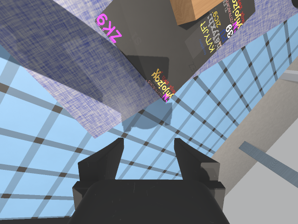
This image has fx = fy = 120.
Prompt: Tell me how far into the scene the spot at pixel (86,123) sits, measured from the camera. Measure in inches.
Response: About 7.5 inches.

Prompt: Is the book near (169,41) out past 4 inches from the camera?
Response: Yes.

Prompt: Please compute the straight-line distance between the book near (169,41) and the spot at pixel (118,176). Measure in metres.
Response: Looks like 0.272 metres.

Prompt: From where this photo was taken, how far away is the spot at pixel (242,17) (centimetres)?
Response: It's 20.6 centimetres away.

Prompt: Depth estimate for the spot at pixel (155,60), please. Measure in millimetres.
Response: Estimated at 180 millimetres.

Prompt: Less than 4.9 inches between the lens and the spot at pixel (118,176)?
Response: No.

